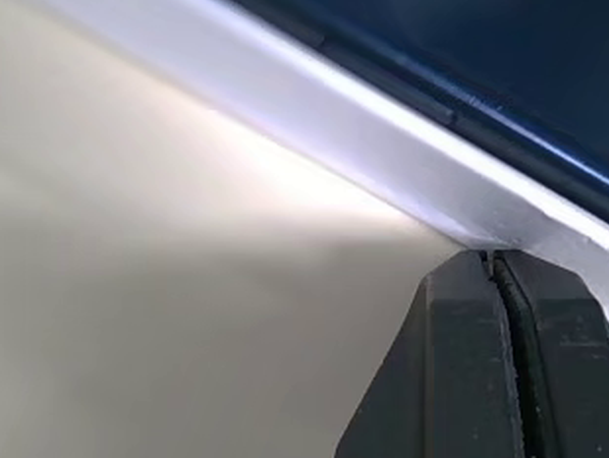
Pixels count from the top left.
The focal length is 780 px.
From the lens, the white box at (378, 156) is about 0.090 m away.
Seen from the camera, the spot at (464, 183) lies at a depth of 0.086 m.
The camera is separated from the spot at (419, 329) by 0.072 m.
